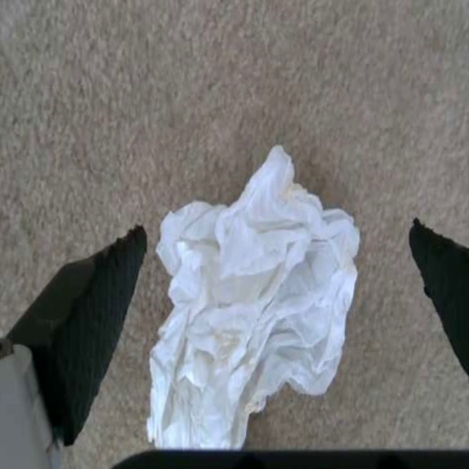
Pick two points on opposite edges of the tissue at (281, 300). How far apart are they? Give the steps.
Actual size ≈ 7.7 cm
Opposite edges: (168, 294), (351, 305)
Size in the image = √((351 - 168)² + (305 - 294)²) = 183 px
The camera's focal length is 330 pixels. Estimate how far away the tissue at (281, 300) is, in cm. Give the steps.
Depth = focal length × actual size / size in the image = 330 × 7.7 / 183 = 13.9 cm
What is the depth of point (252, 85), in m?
0.144
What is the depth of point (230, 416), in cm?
13.3
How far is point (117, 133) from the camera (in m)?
0.139
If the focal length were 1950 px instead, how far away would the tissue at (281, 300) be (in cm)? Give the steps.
Depth = focal length × actual size / size in the image = 1950 × 7.7 / 183 = 82.0 cm
